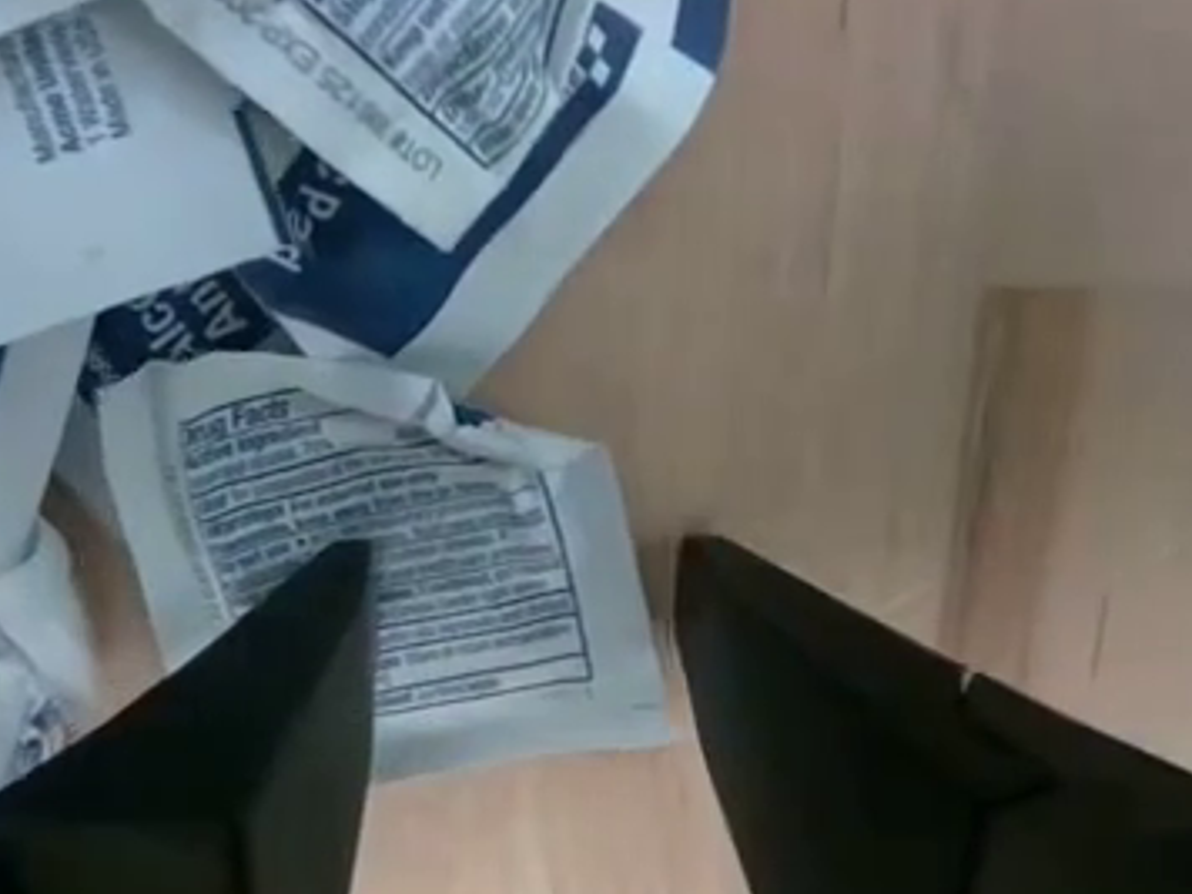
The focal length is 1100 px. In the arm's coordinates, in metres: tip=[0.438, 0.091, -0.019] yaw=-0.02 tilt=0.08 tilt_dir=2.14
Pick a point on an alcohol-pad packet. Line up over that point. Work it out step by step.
Alcohol-pad packet: pixel (279, 453)
Where the gripper would land: (552, 605)
Error right in the picture ≈ -0.024 m
Error up in the picture ≈ 0.020 m
Picture right, in the arm's axes = (cos(yaw), sin(yaw)) = (cos(-0.02), sin(-0.02)) = (1.000, -0.020)
Picture up, in the arm's axes = (-sin(yaw), cos(yaw)) = (0.020, 1.000)
Move = error right × picture right + error up × picture up = -0.024 × (1.000, -0.020) + 0.020 × (0.020, 1.000) = (-0.024, 0.020) m
New position = tip + move = (0.438, 0.091) + (-0.024, 0.020) = (0.414, 0.111) m
Distance to move = √((-0.024)² + 0.020²) = 0.031 m
Lined up already (within 0.02 m)? 0.031 ≥ 0.02, so no
